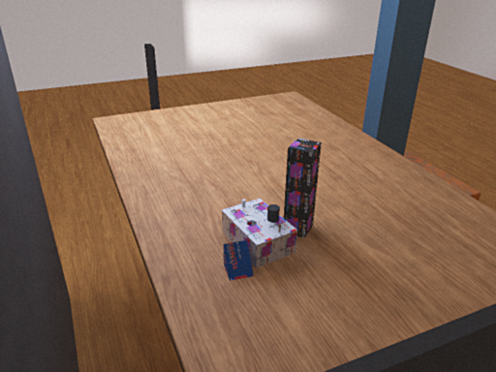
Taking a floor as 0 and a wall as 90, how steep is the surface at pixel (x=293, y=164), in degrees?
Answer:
90
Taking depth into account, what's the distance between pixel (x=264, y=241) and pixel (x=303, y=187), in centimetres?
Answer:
16.0
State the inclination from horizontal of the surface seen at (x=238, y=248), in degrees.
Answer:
47
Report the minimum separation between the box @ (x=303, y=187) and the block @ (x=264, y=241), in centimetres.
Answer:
2.1
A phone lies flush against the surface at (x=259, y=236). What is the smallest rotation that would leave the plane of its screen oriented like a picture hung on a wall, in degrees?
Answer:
90
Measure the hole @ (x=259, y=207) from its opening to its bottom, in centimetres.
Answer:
0.5
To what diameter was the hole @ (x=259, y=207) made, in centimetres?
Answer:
3.2
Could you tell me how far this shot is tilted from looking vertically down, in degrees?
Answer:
60
